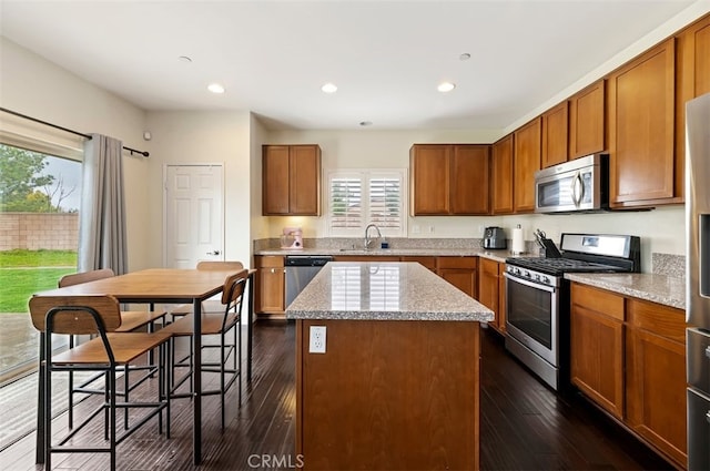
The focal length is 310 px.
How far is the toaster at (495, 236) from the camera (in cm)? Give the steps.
Edges: (482, 239), (507, 239)
Physical span ≈ 34.5 cm
Span in the image = 507 - 482 = 25 px
Depth = focal length × physical span / span in the image = 310 × 34.5 / 25 = 427.8 cm
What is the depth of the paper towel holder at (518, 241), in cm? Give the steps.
Edges: (518, 224), (518, 255)
Physical span ≈ 37.6 cm
Span in the image = 255 - 224 = 31 px
Depth = focal length × physical span / span in the image = 310 × 37.6 / 31 = 376.0 cm
